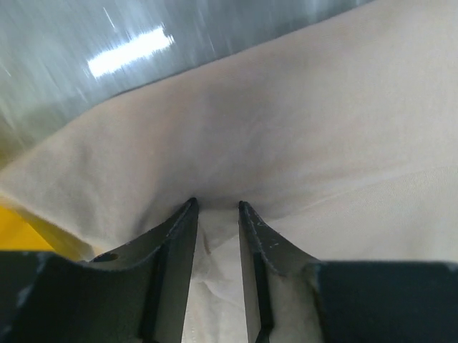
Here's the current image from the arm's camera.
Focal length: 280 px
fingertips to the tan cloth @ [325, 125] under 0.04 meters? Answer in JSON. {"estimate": false}
